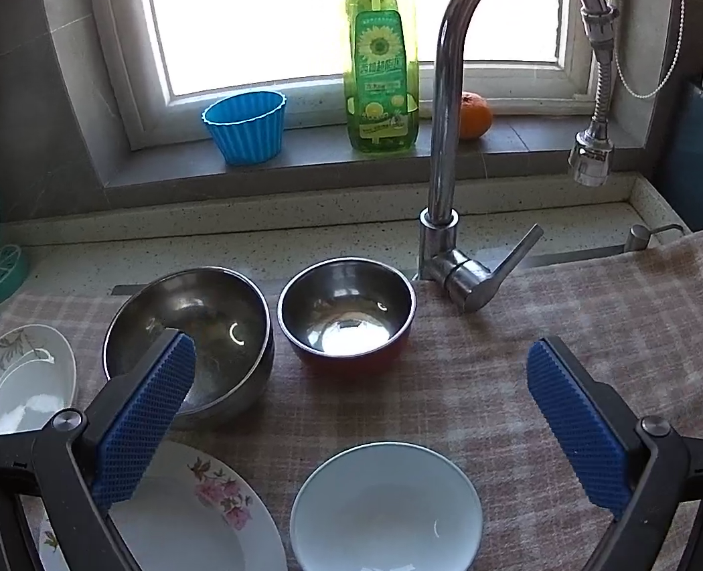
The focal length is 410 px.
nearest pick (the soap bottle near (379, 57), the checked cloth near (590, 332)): checked cloth
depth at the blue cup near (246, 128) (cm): 46
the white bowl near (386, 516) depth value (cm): 24
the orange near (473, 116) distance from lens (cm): 47
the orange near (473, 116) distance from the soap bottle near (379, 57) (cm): 15
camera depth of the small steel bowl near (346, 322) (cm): 37
